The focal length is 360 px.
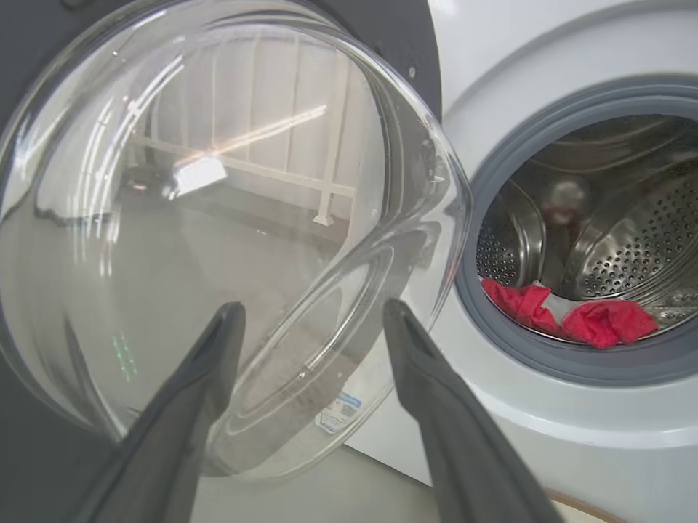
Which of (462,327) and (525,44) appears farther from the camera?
(462,327)

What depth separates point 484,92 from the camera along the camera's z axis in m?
0.388

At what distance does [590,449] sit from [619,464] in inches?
1.43

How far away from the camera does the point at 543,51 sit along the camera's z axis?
35.7 cm

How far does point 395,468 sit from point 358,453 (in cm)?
6.7

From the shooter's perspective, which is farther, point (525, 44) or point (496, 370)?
point (496, 370)

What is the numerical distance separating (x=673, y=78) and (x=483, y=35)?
0.170m

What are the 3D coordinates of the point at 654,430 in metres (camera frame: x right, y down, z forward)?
(0.366, 0.203, 0.452)

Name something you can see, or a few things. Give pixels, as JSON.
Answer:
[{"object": "glass bowl", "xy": [174, 219]}]

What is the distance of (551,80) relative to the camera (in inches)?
14.36

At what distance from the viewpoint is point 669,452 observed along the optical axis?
1.444 ft

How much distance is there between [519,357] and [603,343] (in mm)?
110

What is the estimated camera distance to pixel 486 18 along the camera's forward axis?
1.136 ft

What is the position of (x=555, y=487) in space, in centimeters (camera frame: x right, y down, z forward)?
(28.5, 31.3, 51.5)

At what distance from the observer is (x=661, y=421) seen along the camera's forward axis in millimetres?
448

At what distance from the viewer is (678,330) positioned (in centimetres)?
45.4

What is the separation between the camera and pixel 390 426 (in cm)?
59.0
